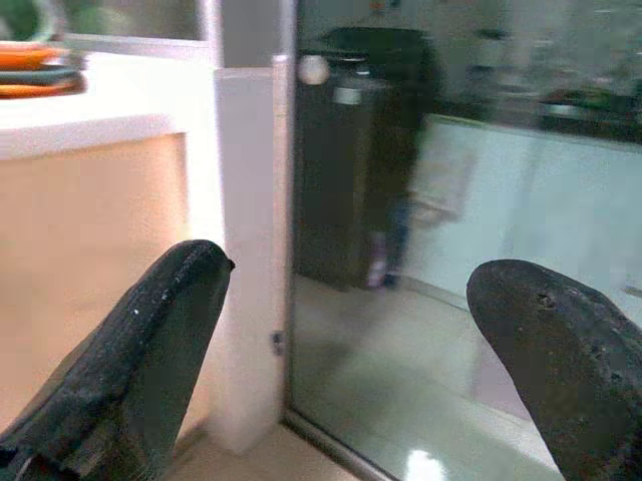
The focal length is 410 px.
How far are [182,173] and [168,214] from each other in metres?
0.07

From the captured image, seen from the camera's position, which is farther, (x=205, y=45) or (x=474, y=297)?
(x=205, y=45)

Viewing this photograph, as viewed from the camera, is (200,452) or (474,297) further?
(200,452)

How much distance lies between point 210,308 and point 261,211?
0.69 metres

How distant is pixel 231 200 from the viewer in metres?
0.71

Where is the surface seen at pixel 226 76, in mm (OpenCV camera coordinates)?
(-146, -245, 629)

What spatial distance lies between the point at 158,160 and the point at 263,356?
0.49 m

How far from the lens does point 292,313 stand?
0.94 m

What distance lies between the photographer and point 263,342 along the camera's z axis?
89.6cm

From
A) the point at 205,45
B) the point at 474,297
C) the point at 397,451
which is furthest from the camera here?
the point at 397,451

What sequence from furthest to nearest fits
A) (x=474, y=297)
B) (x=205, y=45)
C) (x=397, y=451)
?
(x=397, y=451) → (x=205, y=45) → (x=474, y=297)

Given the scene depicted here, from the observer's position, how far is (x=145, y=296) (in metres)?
0.07

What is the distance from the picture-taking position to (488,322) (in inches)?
3.58

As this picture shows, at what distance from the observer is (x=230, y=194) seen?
0.70 metres

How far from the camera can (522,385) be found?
0.250ft

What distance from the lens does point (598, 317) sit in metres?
0.07

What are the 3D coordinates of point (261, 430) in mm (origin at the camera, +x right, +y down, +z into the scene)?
(-144, 478, 987)

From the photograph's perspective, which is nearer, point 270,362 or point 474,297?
point 474,297

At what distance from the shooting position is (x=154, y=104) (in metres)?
0.60

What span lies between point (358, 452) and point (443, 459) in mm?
191

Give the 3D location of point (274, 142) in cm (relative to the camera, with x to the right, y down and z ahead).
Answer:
(-8.4, -16.8, 74.4)

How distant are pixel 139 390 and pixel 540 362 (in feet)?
0.22

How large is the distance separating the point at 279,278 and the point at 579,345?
818mm
